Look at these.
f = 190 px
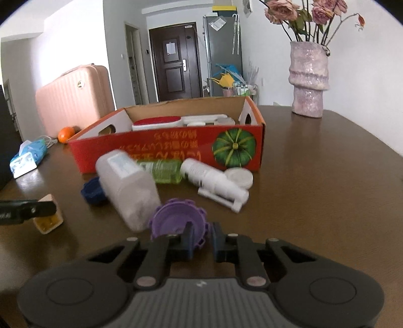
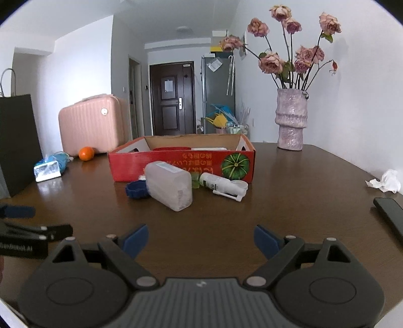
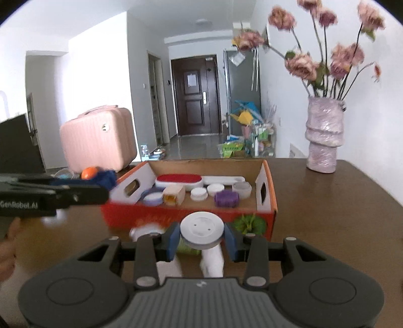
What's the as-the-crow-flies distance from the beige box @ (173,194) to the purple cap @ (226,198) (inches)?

Approx. 5 inches

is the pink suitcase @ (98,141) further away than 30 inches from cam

No

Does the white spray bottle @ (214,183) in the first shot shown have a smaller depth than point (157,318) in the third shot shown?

No

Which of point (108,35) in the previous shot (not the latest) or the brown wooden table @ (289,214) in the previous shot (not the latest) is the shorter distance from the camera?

The brown wooden table @ (289,214) in the previous shot (not the latest)

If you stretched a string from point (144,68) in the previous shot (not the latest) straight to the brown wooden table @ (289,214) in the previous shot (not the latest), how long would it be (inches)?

Approx. 196 inches

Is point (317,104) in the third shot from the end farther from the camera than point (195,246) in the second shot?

Yes

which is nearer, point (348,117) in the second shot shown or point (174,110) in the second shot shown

Point (348,117) in the second shot shown

